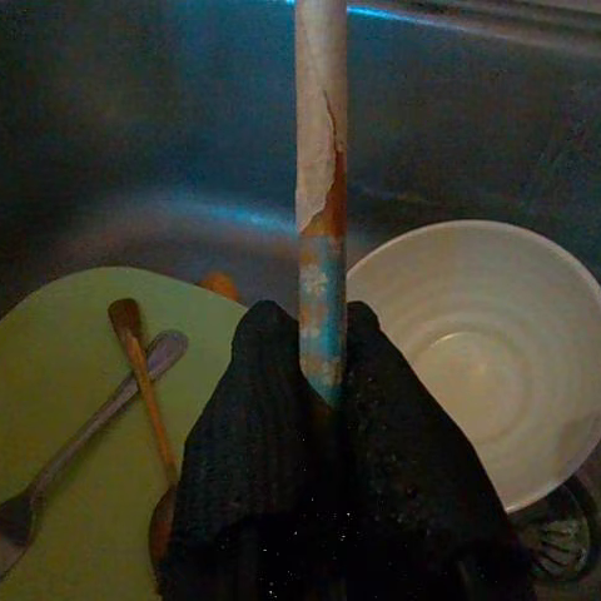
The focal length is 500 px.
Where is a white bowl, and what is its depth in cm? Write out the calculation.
Pixel: (501, 322)
Edge pixels: (426, 227), (591, 449)
Apparent size = √((591 − 426)² + (449 − 227)²) = 277 px
Actual size ≈ 14.0 cm
Depth = focal length × actual size ÷ apparent size = 500 × 14.0 ÷ 277 = 25.3 cm
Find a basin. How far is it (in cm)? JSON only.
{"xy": [54, 138], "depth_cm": 30.5}
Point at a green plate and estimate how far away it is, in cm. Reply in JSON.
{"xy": [48, 363], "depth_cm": 29.4}
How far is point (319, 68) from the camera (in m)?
0.079
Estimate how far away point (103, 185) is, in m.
0.345
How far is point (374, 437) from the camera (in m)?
0.064
